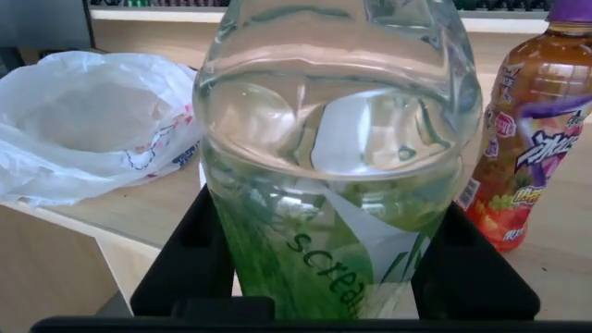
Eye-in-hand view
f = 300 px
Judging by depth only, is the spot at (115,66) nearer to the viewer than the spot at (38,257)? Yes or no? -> Yes.
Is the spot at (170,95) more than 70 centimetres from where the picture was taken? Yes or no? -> No.
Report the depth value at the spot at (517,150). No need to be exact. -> In camera coordinates, the spot at (517,150) has a depth of 24 centimetres.
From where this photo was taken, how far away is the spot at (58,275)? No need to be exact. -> Relative to the camera, the spot at (58,275) sits at a depth of 109 centimetres.
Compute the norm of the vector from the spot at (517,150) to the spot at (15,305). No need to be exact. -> The spot at (517,150) and the spot at (15,305) sit about 141 centimetres from each other.
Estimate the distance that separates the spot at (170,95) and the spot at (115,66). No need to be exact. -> The Euclidean distance from the spot at (170,95) to the spot at (115,66) measures 10 centimetres.
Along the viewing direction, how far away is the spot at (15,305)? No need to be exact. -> The distance between the lens and the spot at (15,305) is 99 centimetres.
